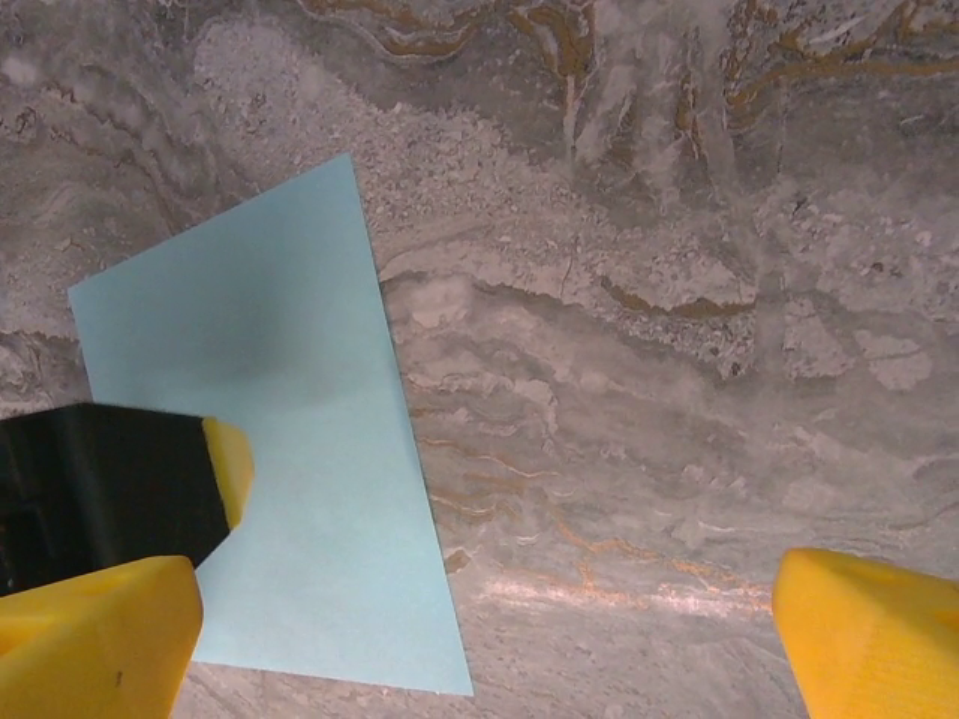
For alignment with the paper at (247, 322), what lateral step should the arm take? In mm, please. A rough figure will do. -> 95 millimetres to the left
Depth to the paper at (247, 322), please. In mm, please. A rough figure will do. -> about 237 millimetres
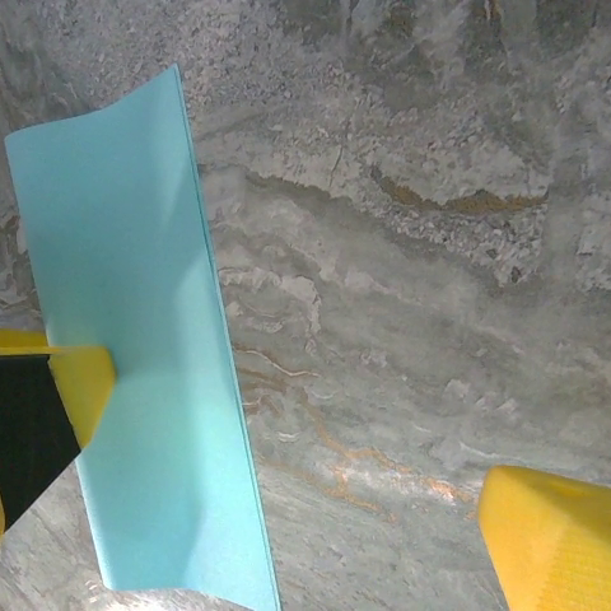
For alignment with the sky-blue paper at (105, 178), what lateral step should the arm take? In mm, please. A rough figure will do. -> 53 millimetres to the left
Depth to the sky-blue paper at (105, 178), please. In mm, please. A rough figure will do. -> about 201 millimetres
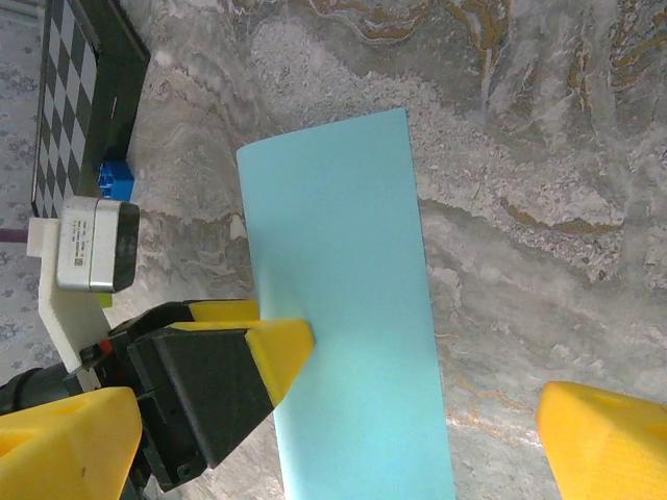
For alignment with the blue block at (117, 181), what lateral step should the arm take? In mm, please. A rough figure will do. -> 221 millimetres to the left
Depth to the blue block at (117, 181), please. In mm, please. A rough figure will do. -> about 411 millimetres
